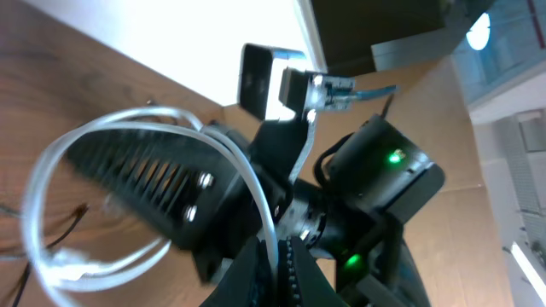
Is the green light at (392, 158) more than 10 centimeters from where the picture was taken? yes
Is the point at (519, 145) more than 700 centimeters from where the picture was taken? no
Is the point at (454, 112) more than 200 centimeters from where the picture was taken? no
